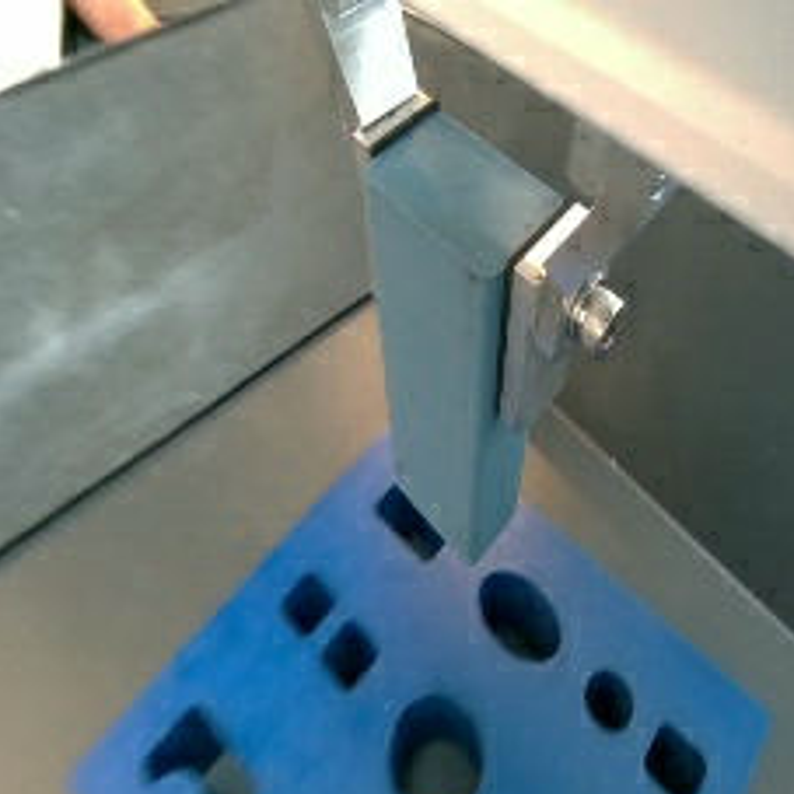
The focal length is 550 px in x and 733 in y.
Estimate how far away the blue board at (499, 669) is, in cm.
26.2
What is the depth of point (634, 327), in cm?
33.8
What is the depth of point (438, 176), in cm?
11.8
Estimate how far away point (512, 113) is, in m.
0.38
